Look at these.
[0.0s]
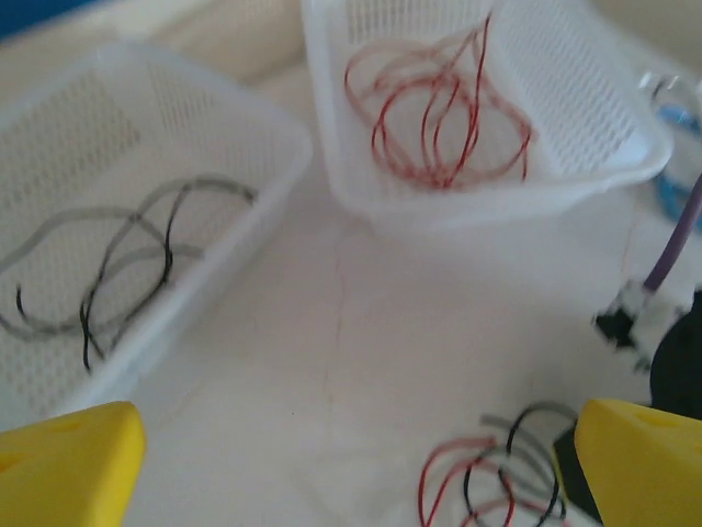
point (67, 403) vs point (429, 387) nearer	Point (67, 403)
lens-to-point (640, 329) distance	0.242 m
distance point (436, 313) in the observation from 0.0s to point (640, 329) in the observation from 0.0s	0.165 m
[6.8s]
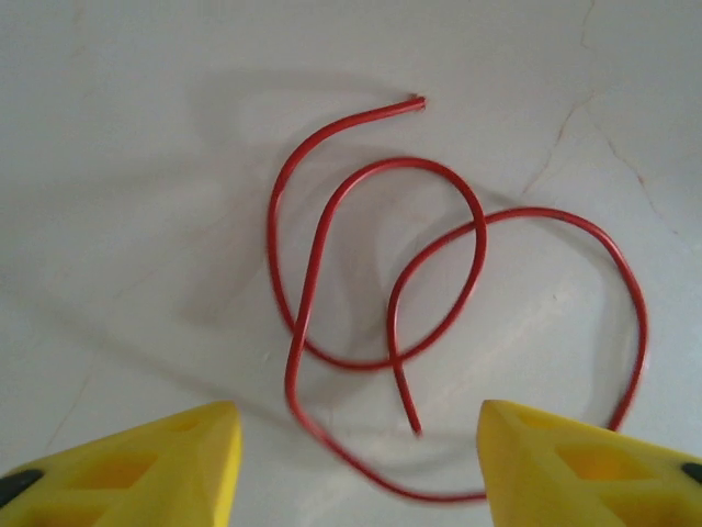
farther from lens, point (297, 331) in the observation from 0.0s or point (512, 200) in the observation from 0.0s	Point (297, 331) in the observation from 0.0s
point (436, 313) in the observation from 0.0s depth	0.381 m
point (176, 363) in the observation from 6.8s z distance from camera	0.130 m
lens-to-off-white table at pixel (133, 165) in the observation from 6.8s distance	0.126 m
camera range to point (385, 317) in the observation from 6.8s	0.138 m
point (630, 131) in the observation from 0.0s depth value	0.350 m
